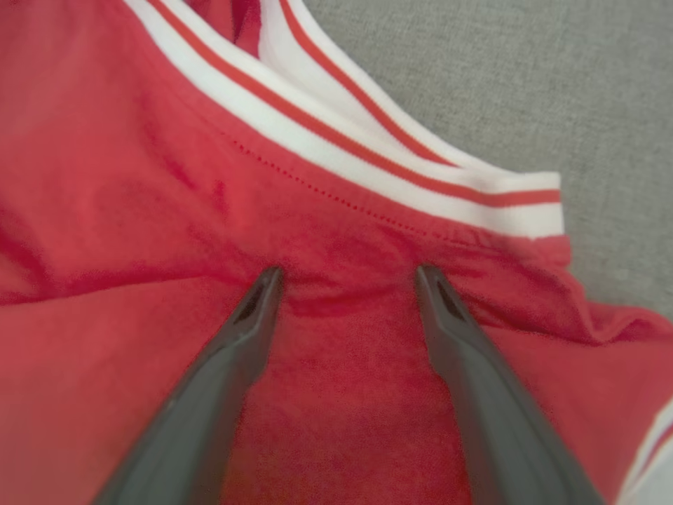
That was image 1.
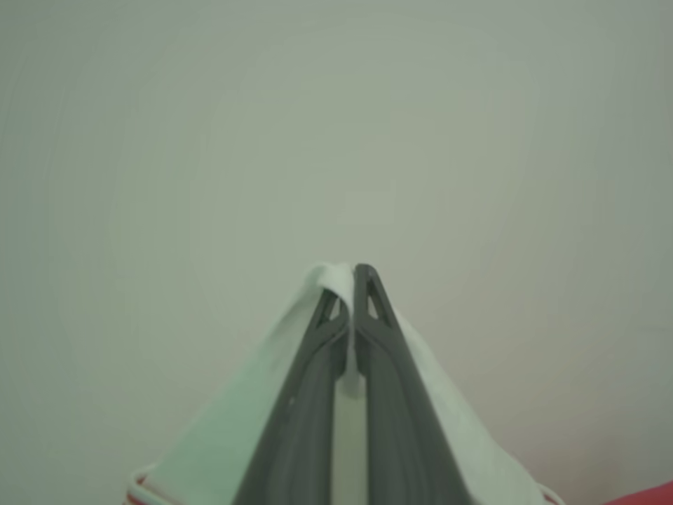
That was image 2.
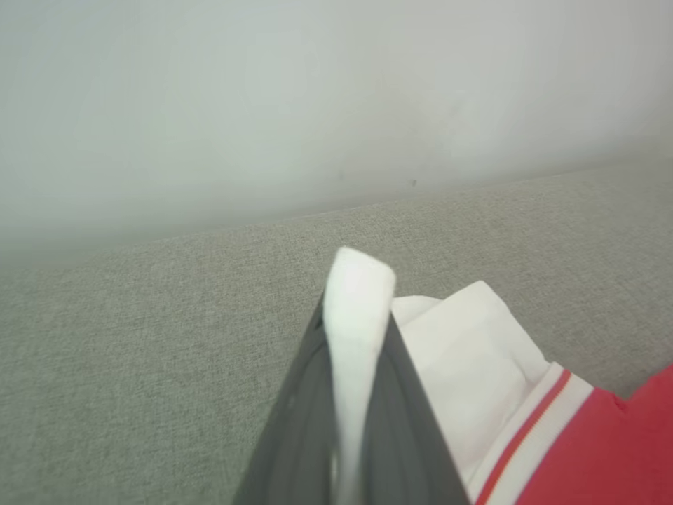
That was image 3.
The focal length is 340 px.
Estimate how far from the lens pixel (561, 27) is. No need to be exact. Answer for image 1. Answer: It's about 11 cm away.
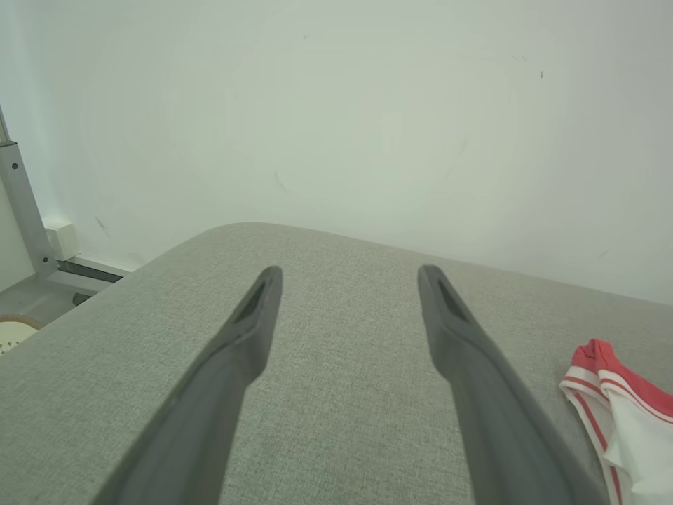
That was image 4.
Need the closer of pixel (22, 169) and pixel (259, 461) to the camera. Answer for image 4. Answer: Pixel (259, 461), it seems.
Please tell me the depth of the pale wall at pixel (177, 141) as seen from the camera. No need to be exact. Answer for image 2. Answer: The depth is 34 cm.
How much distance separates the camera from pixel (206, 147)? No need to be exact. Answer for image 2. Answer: About 34 cm from the camera.
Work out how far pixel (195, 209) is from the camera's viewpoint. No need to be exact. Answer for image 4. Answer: 75 cm.
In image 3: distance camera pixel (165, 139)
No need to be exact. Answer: 31 cm or so.
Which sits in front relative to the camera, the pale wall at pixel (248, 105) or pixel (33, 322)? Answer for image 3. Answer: Pixel (33, 322), by the look of it.
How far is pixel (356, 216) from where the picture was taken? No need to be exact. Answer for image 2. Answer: It's 37 cm away.
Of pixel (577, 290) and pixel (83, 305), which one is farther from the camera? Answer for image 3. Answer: Pixel (577, 290) is the more distant one.
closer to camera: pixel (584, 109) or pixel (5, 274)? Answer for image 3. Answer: Pixel (5, 274) is closer to the camera.
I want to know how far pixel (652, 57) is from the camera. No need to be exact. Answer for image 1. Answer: The camera is 10 cm from pixel (652, 57).
